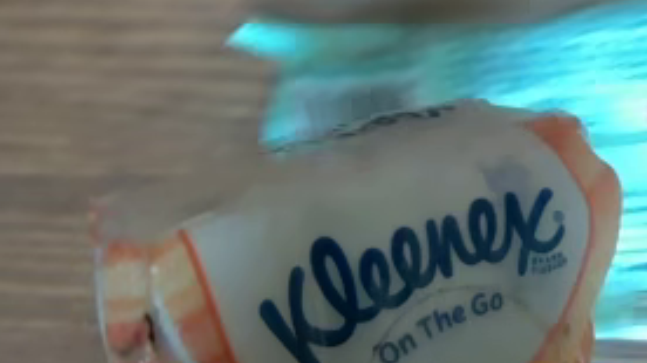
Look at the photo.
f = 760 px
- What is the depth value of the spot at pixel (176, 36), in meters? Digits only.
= 0.175
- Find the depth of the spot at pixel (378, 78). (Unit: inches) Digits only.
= 6.7
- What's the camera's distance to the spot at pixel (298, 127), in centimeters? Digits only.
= 17.6
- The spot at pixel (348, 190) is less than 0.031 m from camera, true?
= no
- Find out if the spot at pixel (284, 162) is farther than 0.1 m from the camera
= no
